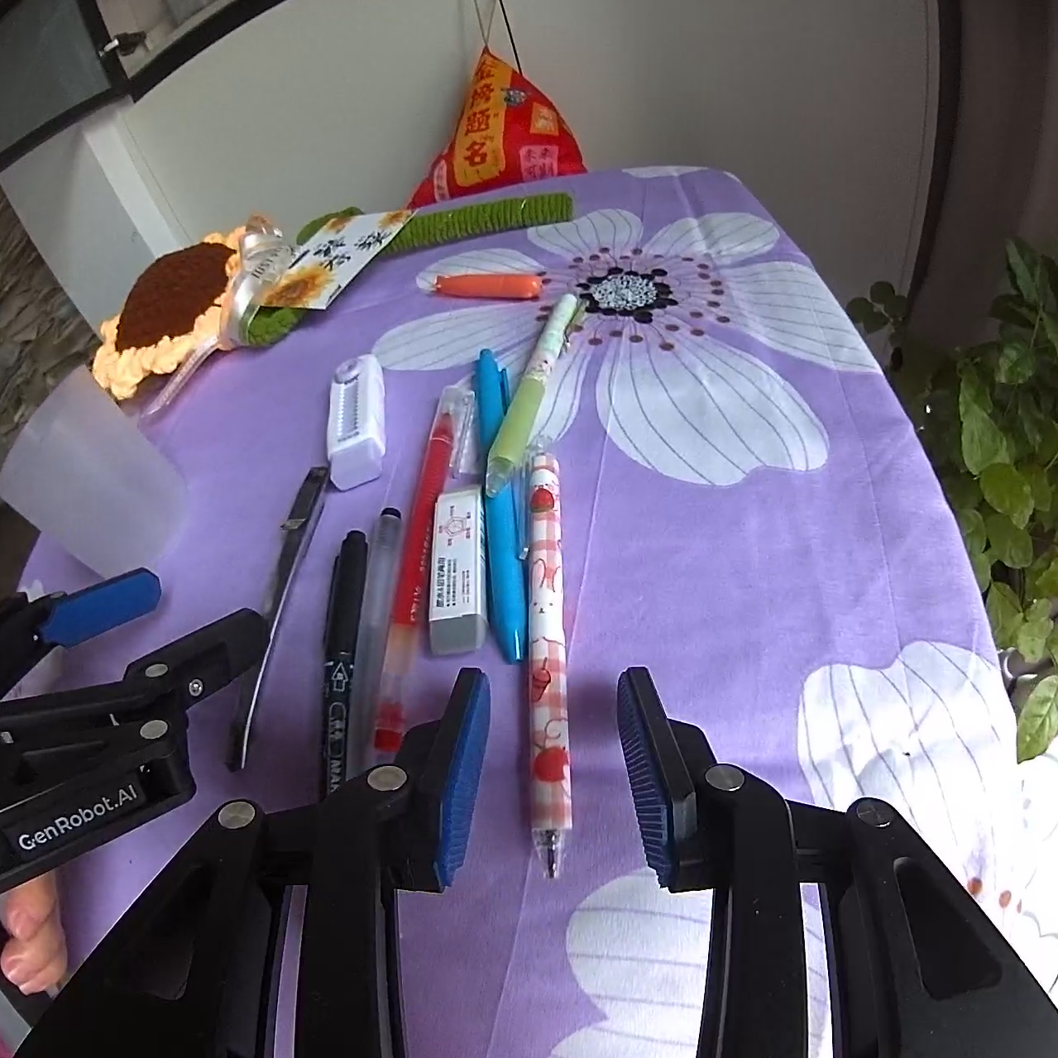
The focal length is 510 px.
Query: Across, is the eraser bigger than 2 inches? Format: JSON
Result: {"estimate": false}
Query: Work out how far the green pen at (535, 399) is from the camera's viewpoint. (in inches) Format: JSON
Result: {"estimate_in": 7.2}
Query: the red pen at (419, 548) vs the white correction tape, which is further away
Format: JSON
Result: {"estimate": "white correction tape"}
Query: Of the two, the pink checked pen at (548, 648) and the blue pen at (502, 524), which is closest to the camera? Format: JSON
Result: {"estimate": "pink checked pen"}
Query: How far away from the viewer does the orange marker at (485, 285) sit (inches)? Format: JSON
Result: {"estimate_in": 9.7}
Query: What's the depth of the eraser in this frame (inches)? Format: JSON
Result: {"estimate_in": 6.0}
